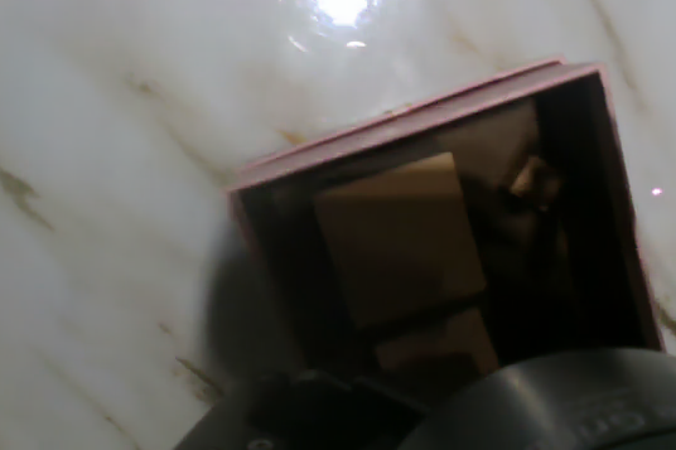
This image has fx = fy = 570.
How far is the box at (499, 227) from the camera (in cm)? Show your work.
Real size ≈ 14.7 cm
Edge pixels: (267, 278), (629, 199)
Apparent size = √((629 - 267)² + (278 - 199)²) = 371 px
Distance = focal length · real size / apparent size = 570 · 14.7 / 371 = 22.6 cm
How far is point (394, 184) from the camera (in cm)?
22.3
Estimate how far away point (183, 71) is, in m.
0.270
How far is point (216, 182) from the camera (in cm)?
28.4
